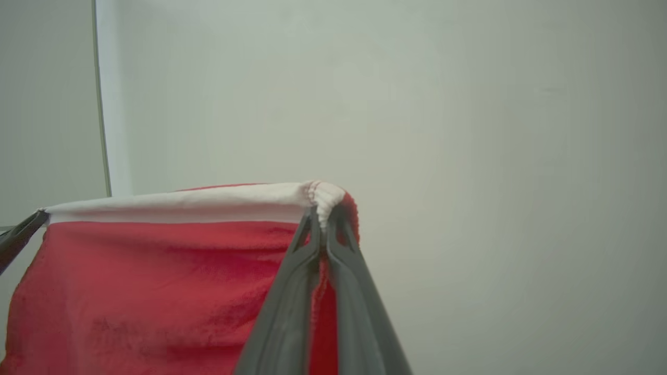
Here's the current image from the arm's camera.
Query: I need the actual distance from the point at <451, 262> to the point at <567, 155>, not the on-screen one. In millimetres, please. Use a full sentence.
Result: The Euclidean distance from the point at <451, 262> to the point at <567, 155> measures 269 mm.
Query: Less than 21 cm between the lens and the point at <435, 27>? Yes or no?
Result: no
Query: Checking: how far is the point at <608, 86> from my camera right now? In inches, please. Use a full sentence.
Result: Looking through the camera, the point at <608, 86> is about 14.9 in away.
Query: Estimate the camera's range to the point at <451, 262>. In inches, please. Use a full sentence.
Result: Along the camera's viewing axis, the point at <451, 262> is 19.7 in out.
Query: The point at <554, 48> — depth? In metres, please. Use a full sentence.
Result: The camera is separated from the point at <554, 48> by 0.398 m.
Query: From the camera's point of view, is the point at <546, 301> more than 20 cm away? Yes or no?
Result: yes
